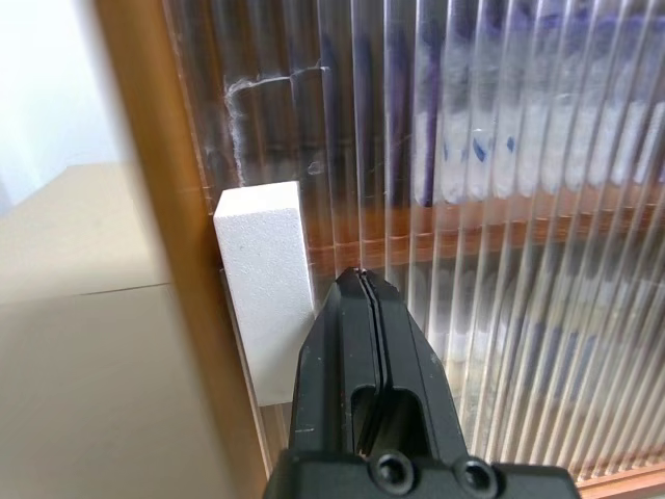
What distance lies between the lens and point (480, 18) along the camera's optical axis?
9.1 centimetres

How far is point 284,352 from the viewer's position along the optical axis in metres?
0.10

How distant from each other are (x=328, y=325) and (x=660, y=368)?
142mm

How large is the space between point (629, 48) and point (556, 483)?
0.328 ft

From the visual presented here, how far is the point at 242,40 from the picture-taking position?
8.5 cm

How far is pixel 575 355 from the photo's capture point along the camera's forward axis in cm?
14.1

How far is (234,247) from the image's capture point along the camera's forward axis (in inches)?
3.45

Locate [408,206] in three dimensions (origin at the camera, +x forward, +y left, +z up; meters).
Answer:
(0.110, -0.021, 0.012)

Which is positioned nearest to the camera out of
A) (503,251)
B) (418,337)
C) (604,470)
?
(418,337)

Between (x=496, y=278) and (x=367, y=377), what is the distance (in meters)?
0.07

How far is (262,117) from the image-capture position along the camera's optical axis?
9.4 centimetres

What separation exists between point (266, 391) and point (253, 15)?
86 mm

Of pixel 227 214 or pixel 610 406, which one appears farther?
pixel 610 406

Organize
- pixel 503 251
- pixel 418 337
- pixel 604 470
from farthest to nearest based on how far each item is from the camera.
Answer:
pixel 604 470 > pixel 503 251 > pixel 418 337

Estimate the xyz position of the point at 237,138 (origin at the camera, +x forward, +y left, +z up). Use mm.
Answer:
(95, 22, 26)

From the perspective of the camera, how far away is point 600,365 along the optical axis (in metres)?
0.14

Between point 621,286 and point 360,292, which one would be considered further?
point 621,286

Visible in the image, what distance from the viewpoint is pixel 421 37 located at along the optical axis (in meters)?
0.09

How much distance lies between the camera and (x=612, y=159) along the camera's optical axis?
11.1 cm

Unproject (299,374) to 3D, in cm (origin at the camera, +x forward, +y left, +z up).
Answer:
(7.0, 0.6, -2.1)

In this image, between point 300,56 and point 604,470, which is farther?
point 604,470

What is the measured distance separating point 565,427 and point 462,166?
4.64 inches

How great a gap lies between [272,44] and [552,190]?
8.3cm
